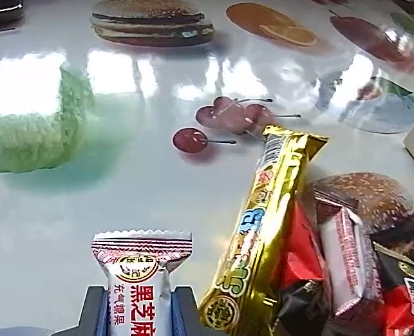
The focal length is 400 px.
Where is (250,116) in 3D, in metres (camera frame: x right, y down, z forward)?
(0.026, -0.031, 0.236)

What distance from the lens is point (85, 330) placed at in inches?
3.53

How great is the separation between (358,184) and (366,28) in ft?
0.792

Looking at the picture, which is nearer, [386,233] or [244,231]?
[244,231]

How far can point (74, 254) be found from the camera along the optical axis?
154 mm

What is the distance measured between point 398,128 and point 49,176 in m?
0.239

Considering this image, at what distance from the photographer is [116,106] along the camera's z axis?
8.53 inches

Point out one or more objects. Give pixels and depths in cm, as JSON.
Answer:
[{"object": "desk", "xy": [23, 76], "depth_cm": 21.8}]

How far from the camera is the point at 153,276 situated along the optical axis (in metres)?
0.115

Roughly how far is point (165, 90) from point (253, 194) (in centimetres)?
9.4

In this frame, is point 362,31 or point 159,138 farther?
point 362,31

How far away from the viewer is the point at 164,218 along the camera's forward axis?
176mm

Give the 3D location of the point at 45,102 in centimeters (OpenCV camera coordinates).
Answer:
(-8.9, -3.8, 20.7)

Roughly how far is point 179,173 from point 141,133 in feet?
0.104

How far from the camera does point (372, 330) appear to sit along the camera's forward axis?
0.499 feet

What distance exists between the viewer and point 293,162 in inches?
7.19

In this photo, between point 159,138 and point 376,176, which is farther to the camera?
point 376,176

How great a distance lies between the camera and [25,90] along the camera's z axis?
0.211m
